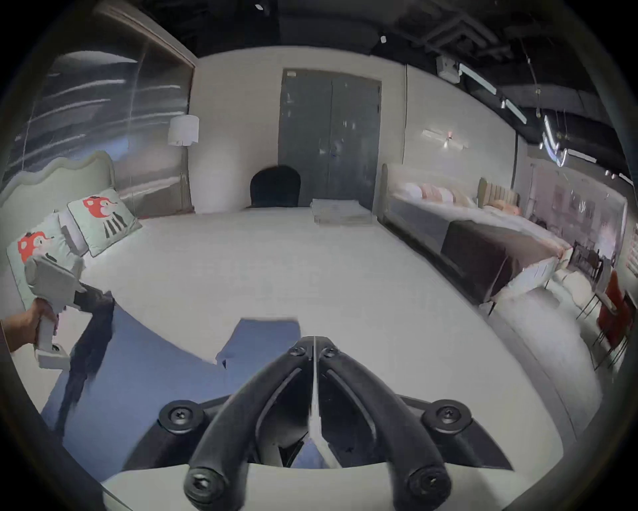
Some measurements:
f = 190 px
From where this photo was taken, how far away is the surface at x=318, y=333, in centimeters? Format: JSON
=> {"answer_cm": 31.0}
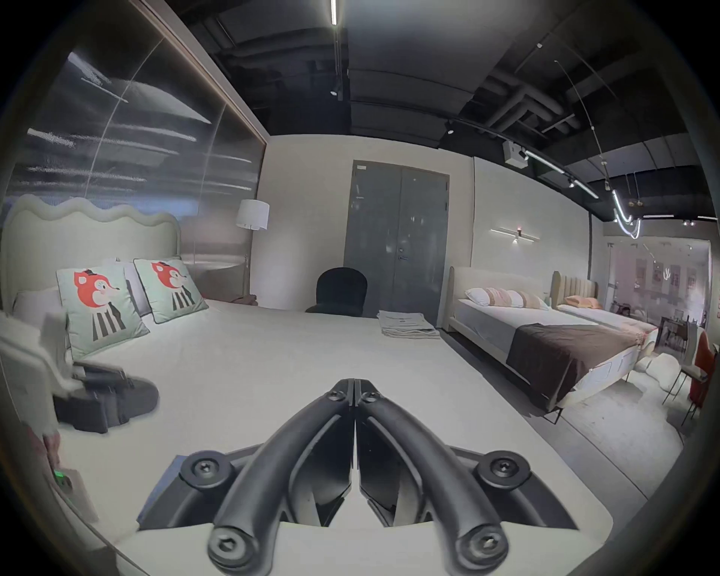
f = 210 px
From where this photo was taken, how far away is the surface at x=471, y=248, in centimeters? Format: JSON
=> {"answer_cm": 288.4}
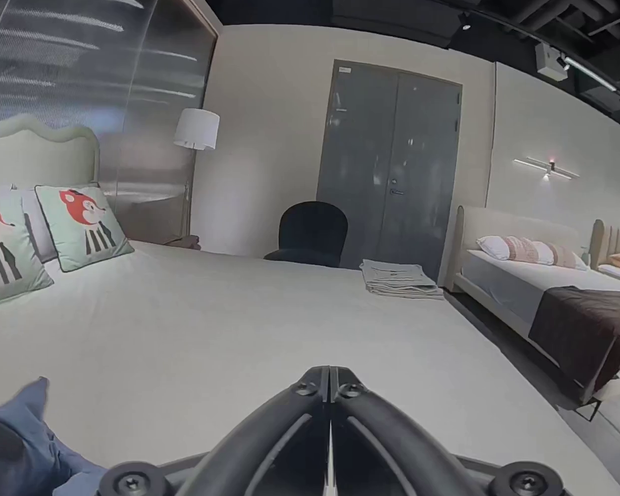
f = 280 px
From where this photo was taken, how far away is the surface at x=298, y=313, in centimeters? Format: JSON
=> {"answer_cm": 79.5}
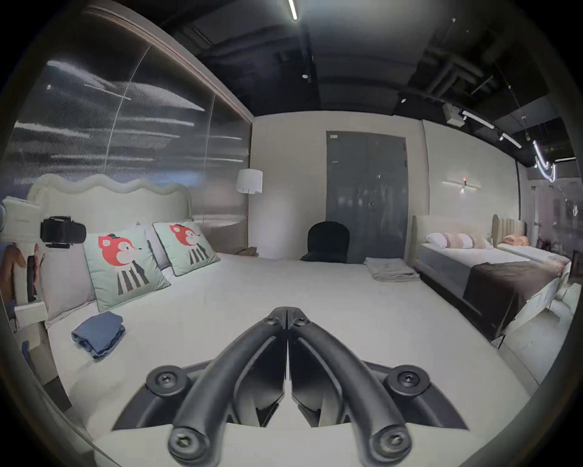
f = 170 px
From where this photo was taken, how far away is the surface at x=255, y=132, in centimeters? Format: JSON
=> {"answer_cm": 281.9}
